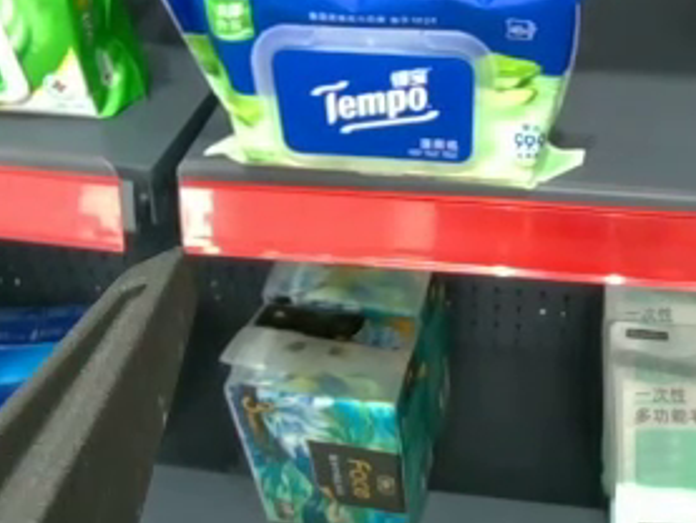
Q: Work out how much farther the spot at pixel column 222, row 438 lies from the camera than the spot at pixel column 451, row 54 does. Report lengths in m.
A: Around 0.416 m, I think.
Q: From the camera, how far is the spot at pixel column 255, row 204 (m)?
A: 0.443 m.
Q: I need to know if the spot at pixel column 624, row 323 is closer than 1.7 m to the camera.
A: yes
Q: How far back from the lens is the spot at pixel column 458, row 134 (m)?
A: I'd say 0.402 m.
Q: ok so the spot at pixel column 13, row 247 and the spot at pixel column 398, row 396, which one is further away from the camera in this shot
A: The spot at pixel column 13, row 247, I'd say.
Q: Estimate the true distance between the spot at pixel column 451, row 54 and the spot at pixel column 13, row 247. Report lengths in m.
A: Roughly 0.616 m.
